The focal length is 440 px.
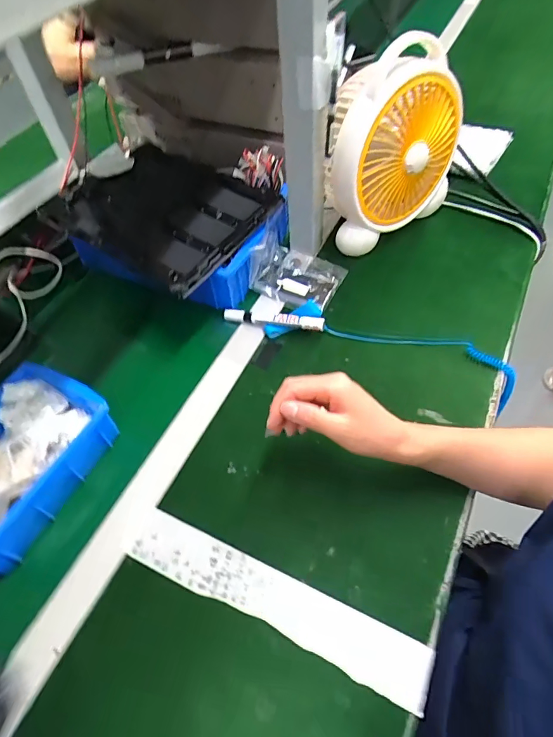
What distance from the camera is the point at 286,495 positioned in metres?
0.462

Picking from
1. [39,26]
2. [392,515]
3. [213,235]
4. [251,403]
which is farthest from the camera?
[39,26]

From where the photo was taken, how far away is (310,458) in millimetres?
470

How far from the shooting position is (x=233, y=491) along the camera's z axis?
47.2cm

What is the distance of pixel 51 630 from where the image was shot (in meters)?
0.414

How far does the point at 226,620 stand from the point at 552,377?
4.187ft

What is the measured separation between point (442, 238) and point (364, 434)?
17.90 inches

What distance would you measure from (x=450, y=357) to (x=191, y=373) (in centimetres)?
36.3

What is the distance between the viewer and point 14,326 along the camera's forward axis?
64.3 cm

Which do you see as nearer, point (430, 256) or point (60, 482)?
point (60, 482)

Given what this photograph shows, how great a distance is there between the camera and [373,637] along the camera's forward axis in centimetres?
38.9

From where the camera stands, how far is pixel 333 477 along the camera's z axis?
460 mm

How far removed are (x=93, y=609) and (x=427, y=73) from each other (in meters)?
0.697

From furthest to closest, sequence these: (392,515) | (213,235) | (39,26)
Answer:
(39,26), (213,235), (392,515)

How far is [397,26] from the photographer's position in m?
1.245

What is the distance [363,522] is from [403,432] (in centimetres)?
10.9

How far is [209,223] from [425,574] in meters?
0.496

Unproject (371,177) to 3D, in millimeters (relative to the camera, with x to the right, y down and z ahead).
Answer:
(126, -254, 584)

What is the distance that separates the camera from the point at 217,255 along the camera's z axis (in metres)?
0.547

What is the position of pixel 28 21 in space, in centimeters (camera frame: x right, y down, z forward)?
(-38.0, -53.2, 67.1)

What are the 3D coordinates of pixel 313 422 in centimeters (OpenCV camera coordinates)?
(3.4, 4.8, 39.6)

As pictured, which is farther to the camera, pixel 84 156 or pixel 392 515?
pixel 84 156
